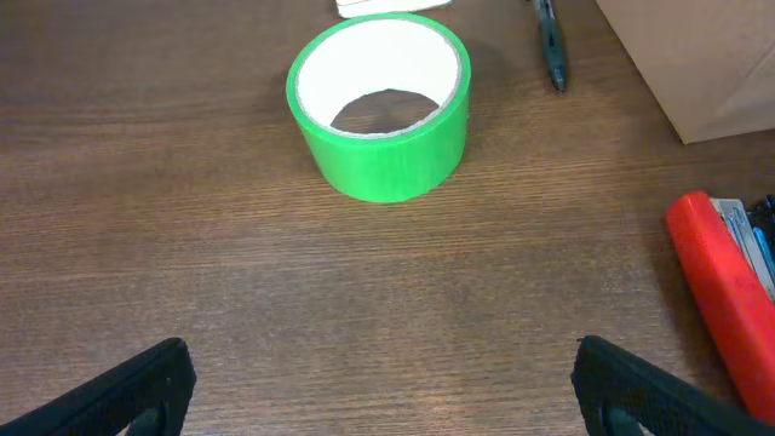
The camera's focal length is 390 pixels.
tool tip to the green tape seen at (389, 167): 11 centimetres
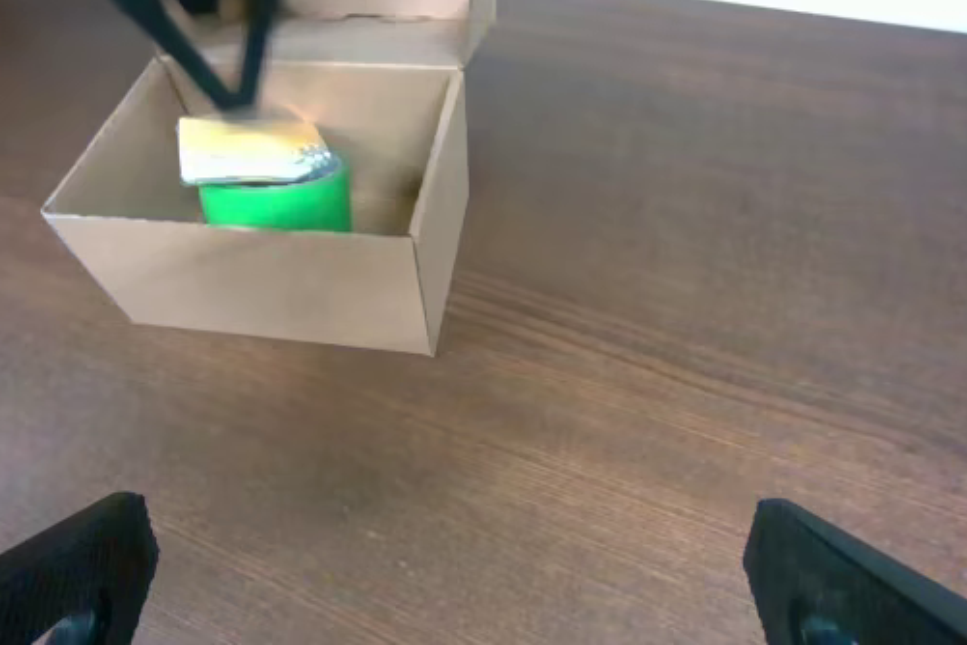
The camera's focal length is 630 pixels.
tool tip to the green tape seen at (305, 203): 28 centimetres
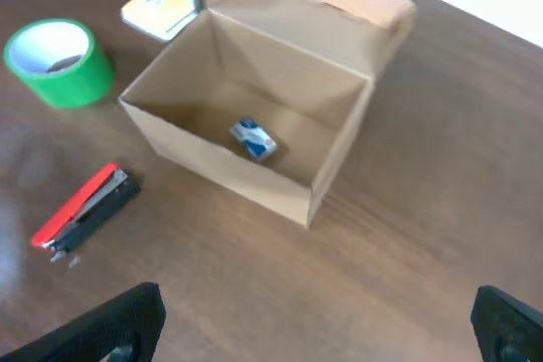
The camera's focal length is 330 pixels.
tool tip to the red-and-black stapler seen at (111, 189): 32 centimetres
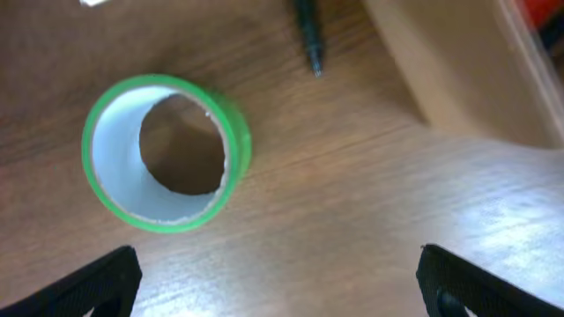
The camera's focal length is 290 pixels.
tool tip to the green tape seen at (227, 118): 9 centimetres
